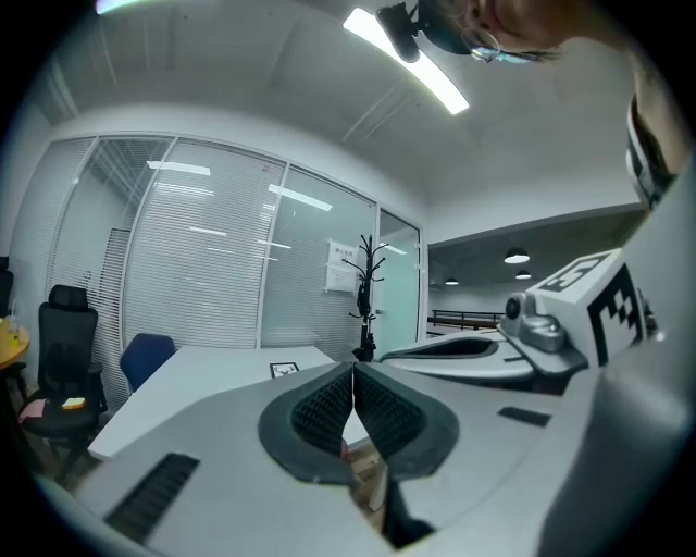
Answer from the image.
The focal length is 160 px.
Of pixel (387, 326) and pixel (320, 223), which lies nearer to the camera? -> pixel (320, 223)
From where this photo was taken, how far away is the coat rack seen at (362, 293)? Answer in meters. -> roughly 1.36 meters
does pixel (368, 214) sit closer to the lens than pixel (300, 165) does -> nope
